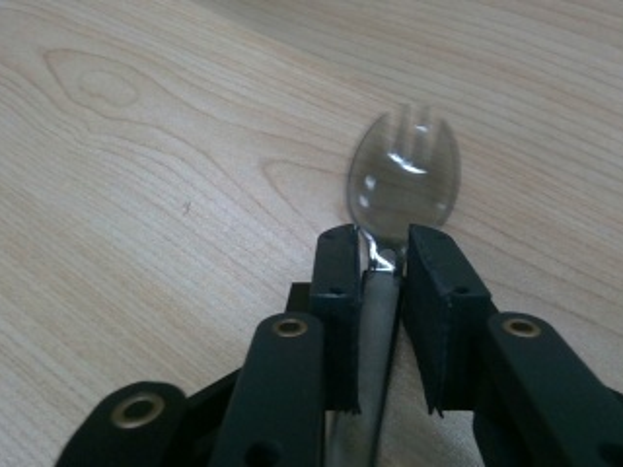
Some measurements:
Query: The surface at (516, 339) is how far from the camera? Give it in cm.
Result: 6.3
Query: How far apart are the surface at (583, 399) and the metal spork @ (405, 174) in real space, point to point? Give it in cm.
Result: 7.1
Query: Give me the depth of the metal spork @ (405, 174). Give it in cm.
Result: 11.0
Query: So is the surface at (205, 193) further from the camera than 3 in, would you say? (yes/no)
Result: Yes
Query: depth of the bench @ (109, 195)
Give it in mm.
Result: 137
